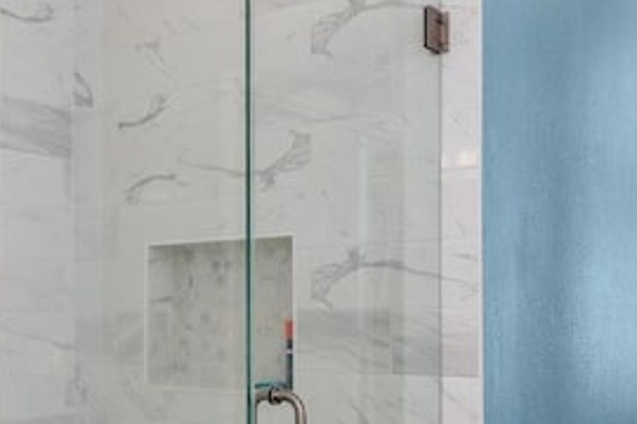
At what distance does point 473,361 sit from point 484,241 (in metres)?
0.27

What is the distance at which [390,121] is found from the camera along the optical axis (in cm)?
209

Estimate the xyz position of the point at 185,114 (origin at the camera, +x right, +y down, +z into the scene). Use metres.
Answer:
(-0.21, -0.15, 1.57)

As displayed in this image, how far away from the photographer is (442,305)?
216cm

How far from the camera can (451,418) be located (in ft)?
6.99

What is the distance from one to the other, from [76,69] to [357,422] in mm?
911

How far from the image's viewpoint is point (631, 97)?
3.20 metres

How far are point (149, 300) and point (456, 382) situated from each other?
0.89m

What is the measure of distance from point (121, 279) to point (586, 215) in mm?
1686

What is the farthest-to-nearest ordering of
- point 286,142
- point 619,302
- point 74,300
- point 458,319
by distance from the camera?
point 619,302 > point 458,319 > point 286,142 > point 74,300

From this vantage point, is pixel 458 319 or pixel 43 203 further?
pixel 458 319

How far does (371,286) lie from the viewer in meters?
2.03

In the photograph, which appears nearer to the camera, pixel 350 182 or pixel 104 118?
pixel 104 118

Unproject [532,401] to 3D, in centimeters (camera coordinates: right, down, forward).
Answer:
(52, 47, 236)

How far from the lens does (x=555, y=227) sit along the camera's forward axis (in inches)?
100

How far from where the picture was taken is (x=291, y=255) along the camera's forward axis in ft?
5.82

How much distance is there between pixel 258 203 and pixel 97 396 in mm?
455

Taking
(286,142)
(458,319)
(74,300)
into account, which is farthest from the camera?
(458,319)

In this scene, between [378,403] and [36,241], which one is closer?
[36,241]

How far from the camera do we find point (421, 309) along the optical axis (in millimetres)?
2144

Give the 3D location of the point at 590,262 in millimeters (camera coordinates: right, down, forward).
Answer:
(774, 148, 2781)

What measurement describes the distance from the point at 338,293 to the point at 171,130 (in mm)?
542

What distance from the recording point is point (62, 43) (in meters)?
1.48
